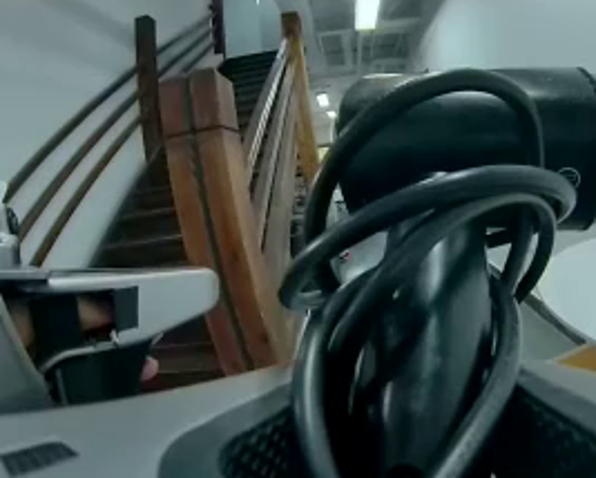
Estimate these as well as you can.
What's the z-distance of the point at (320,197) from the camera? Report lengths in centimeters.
10.0 cm
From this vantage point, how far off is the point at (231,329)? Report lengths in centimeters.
98.8 cm
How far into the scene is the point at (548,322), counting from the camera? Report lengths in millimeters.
1458 mm
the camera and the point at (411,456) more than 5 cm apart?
yes
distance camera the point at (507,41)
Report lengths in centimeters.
134.1 cm
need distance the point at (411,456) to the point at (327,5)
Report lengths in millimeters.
3724 mm
